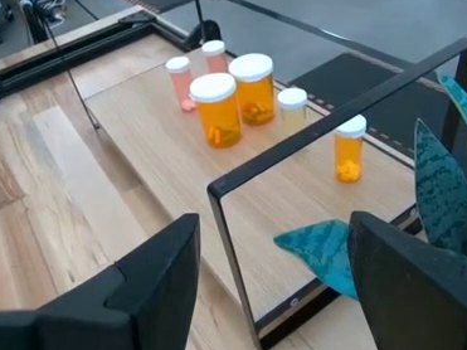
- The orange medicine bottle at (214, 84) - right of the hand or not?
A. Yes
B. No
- B
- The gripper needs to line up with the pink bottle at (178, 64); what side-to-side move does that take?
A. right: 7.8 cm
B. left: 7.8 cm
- B
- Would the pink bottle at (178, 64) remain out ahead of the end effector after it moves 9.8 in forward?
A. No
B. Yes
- B
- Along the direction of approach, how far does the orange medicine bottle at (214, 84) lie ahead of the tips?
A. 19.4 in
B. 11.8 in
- B
